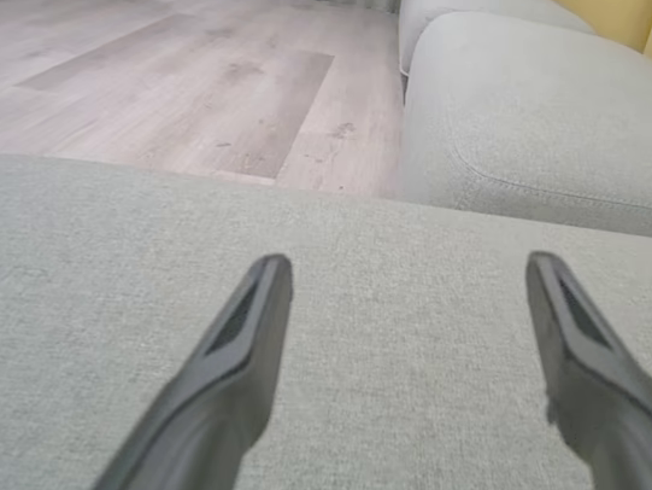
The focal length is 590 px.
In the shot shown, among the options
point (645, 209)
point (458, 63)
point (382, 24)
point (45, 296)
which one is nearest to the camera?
point (45, 296)

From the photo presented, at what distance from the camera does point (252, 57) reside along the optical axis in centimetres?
212.7

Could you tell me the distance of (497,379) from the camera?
24.4 centimetres

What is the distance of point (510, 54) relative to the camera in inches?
38.00

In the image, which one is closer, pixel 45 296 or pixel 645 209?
pixel 45 296

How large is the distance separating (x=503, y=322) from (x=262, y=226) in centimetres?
15.1

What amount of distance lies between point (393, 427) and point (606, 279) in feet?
0.610

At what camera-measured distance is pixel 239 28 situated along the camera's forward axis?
247.0 centimetres

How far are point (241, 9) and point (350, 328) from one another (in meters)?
2.859

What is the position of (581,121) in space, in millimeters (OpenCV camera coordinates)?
(306, -149, 672)

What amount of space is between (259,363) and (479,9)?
1.684 m

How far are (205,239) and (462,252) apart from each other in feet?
0.481

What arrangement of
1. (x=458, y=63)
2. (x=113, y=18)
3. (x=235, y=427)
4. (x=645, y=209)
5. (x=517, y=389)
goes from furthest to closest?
(x=113, y=18)
(x=458, y=63)
(x=645, y=209)
(x=517, y=389)
(x=235, y=427)

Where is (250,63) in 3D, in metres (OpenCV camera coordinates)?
(-0.254, -0.619, 2.037)

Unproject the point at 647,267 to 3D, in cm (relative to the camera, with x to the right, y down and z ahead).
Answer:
(20.7, 1.5, 35.6)

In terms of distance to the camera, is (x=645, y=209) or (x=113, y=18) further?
(x=113, y=18)

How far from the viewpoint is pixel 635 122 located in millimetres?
687

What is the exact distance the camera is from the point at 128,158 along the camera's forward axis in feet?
4.199

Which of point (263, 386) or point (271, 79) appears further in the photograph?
point (271, 79)

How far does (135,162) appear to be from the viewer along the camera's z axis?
1.275 metres

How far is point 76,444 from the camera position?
0.680ft

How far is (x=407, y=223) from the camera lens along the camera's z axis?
38.2 cm

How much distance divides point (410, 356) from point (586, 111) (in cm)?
58.2
